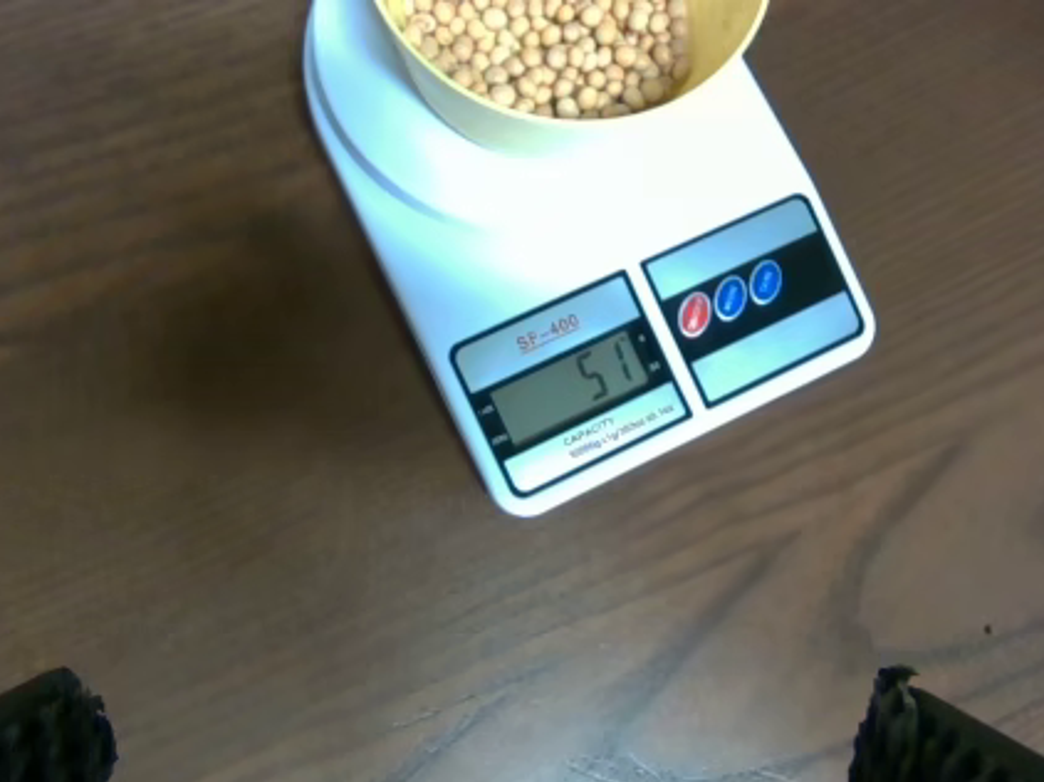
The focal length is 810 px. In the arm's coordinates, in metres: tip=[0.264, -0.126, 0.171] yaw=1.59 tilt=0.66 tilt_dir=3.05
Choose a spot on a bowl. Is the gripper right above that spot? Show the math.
Bowl: pixel (510, 132)
Going straight down, the gripper lands at: (443, 654)
Gap right in the picture ≈ 0.015 m
Gap up in the picture ≈ 0.150 m
Picture right, in the arm's axes = (cos(yaw), sin(yaw)) = (cos(1.59), sin(1.59)) = (-0.019, 1.000)
Picture up, in the arm's axes = (-sin(yaw), cos(yaw)) = (-1.000, -0.019)
Move = gap right × picture right + gap up × picture up = 0.015 × (-0.019, 1.000) + 0.150 × (-1.000, -0.019) = (-0.150, 0.012) m
New position = tip + move = (0.264, -0.126) + (-0.150, 0.012) = (0.114, -0.114) m
Distance to move = √((-0.150)² + 0.012²) = 0.150 m
Lined up (within 0.02 m)? 0.150 ≥ 0.02, so no
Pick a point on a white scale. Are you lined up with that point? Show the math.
White scale: pixel (629, 300)
Going straight down, the gripper lands at: (443, 654)
Gap right in the picture ≈ 0.060 m
Gap up in the picture ≈ 0.118 m
Picture right, in the arm's axes = (cos(yaw), sin(yaw)) = (cos(1.59), sin(1.59)) = (-0.019, 1.000)
Picture up, in the arm's axes = (-sin(yaw), cos(yaw)) = (-1.000, -0.019)
Move = gap right × picture right + gap up × picture up = 0.060 × (-0.019, 1.000) + 0.118 × (-1.000, -0.019) = (-0.119, 0.058) m
New position = tip + move = (0.264, -0.126) + (-0.119, 0.058) = (0.145, -0.068) m
Distance to move = √((-0.119)² + 0.058²) = 0.132 m
Lined up (within 0.02 m)? 0.132 ≥ 0.02, so no
